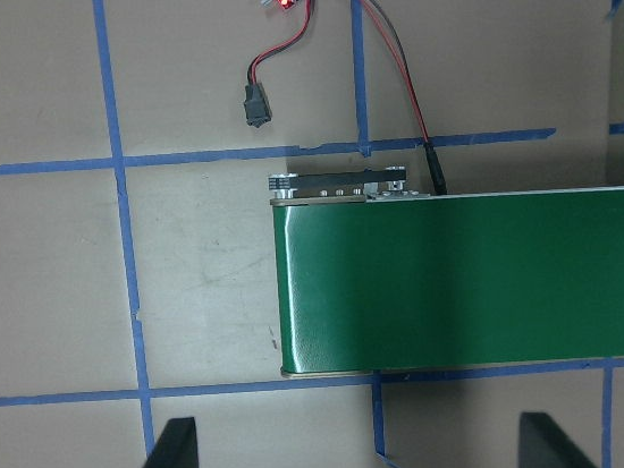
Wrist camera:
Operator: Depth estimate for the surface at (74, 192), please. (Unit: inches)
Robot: ~20.3 in
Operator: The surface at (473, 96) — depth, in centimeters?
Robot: ~50.4 cm
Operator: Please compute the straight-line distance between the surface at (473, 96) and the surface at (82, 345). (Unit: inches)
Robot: ~18.2 in
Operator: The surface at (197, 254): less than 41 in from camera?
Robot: yes
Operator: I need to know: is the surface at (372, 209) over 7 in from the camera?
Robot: yes
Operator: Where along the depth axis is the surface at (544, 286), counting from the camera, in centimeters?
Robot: ~45.3 cm
